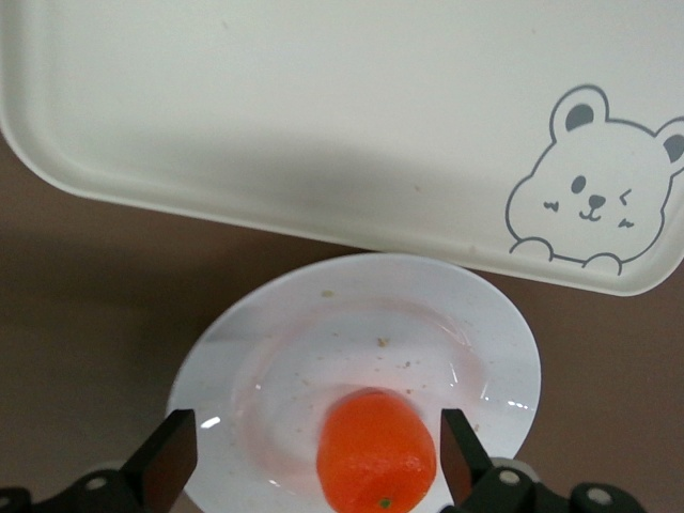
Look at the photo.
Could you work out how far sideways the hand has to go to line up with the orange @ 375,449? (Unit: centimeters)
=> Probably 2.6 cm to the right.
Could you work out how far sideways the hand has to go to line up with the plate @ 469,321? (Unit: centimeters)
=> Probably 8.1 cm to the right.
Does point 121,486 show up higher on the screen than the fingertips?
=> No.
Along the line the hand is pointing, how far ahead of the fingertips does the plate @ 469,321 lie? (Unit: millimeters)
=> About 75 mm, forward only.
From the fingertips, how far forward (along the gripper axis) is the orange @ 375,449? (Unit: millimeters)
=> The orange @ 375,449 is 52 mm ahead.
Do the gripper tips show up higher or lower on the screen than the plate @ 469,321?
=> The gripper tips are lower in the picture.
